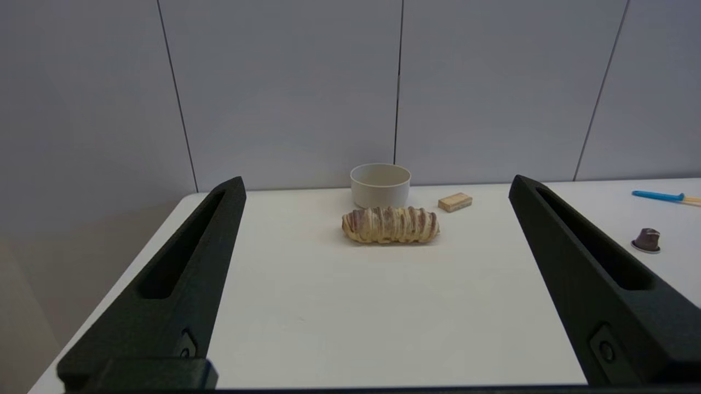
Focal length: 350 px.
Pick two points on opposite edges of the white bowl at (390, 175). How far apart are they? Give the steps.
Actual size ≈ 10.2 cm
Opposite edges: (351, 185), (409, 184)
Size in the image = sqrt((409 - 351)^2 + (185 - 184)^2) = 58 px
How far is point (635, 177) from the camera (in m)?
0.784
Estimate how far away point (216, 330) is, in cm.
39.8
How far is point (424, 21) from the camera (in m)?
0.602
